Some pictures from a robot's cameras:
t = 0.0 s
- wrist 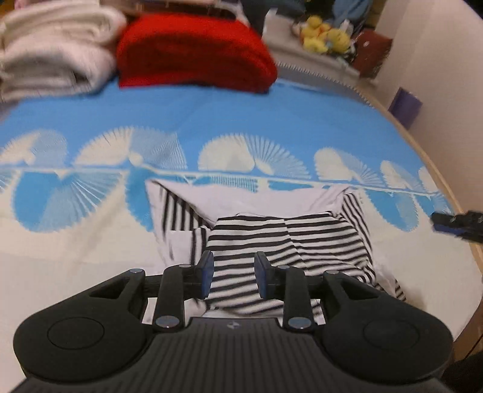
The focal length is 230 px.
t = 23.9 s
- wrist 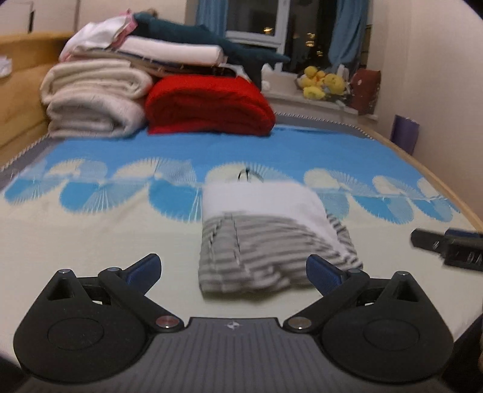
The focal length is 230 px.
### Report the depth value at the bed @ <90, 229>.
16.7 in

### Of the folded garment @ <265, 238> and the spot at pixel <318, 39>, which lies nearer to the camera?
the folded garment @ <265, 238>

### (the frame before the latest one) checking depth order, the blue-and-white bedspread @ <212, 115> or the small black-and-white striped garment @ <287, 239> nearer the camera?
the small black-and-white striped garment

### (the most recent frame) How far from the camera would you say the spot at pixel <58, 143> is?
31.5 in

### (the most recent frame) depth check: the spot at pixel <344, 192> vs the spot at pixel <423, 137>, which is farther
the spot at pixel <423, 137>

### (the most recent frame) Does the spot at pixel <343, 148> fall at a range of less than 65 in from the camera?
yes

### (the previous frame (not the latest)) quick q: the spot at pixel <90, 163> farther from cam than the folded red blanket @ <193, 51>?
no

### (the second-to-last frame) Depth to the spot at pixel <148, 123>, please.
20.9 in

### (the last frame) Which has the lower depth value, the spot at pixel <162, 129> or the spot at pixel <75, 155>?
the spot at pixel <75, 155>

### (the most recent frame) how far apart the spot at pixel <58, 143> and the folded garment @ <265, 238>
42.0 in

